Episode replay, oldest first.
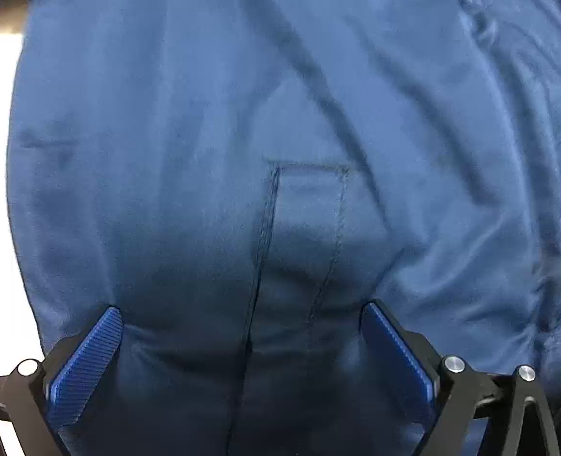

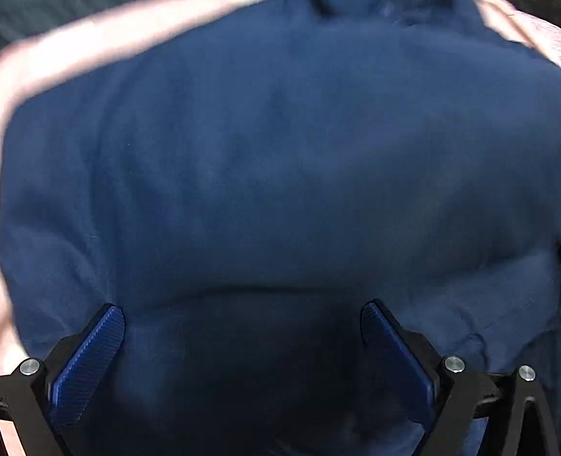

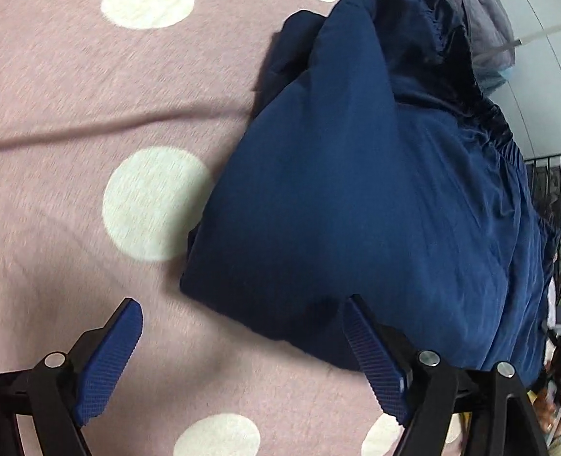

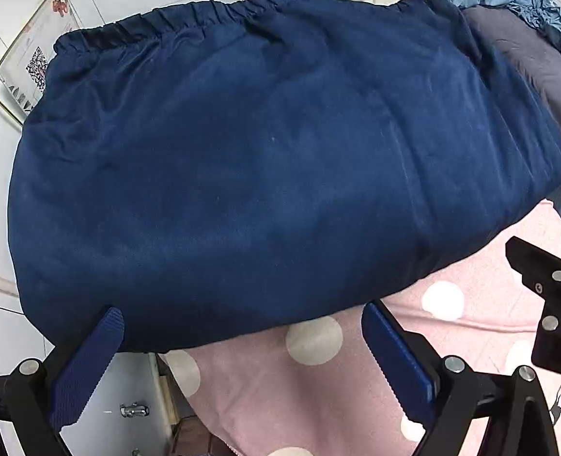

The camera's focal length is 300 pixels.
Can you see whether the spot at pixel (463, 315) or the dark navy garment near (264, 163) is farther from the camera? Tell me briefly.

Looks like the spot at pixel (463, 315).

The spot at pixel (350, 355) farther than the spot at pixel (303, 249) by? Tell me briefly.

About 19.9 cm.

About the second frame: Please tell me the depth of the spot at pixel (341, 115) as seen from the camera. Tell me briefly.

13.3 cm.

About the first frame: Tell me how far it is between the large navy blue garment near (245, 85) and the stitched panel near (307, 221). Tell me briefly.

My estimate is 5.3 cm.

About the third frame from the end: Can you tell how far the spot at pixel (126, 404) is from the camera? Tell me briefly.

Looks like 10.8 cm.

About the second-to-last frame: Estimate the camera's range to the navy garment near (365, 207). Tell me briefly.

14.2 cm from the camera.

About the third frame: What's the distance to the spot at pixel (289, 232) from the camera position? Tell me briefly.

13.2 cm.

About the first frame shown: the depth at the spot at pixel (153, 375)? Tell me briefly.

It's about 10.5 cm away.

